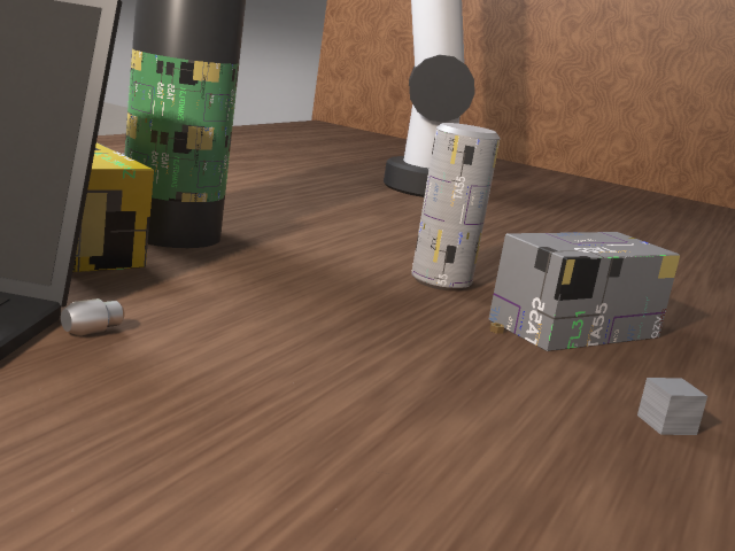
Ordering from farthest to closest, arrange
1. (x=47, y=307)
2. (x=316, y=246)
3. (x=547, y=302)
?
1. (x=316, y=246)
2. (x=547, y=302)
3. (x=47, y=307)

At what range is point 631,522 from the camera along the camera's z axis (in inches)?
16.54

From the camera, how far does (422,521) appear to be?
0.394 meters

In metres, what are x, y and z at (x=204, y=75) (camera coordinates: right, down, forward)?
(-0.130, -0.160, 0.711)

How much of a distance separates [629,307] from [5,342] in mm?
439

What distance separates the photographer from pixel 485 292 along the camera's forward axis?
2.488 ft

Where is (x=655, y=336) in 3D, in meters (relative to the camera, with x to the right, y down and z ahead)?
(0.228, 0.049, 0.703)

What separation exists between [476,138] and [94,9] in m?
0.303

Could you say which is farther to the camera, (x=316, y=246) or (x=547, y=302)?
(x=316, y=246)

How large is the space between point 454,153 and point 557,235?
0.347 feet

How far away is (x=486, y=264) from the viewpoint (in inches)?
33.45

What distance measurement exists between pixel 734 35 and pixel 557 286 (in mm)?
964

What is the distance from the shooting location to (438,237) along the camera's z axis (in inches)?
28.78

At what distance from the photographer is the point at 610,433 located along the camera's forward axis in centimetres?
51.6

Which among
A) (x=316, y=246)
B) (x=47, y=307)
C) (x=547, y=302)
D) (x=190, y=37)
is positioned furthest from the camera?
(x=316, y=246)

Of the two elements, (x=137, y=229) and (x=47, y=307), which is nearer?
(x=47, y=307)

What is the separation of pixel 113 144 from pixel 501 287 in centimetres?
68.2

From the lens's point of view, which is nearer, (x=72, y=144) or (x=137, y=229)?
(x=72, y=144)

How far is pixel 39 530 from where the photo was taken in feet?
1.135

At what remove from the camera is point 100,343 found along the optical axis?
0.530 meters

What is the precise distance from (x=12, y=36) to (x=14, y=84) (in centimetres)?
3.1

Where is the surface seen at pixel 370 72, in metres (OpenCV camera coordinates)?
(0.005, -0.382, 1.673)

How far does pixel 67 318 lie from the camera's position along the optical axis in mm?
528
